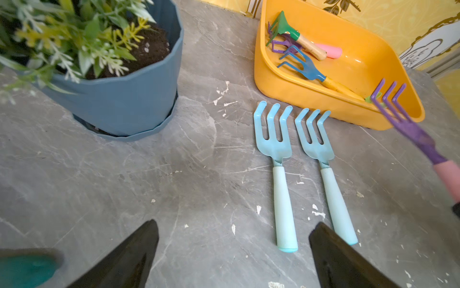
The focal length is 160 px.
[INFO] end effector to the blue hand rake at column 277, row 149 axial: 6.7 inches
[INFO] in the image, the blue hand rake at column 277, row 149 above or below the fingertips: Above
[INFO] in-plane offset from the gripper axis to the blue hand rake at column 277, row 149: Right: 3.0 inches; down: 1.8 inches
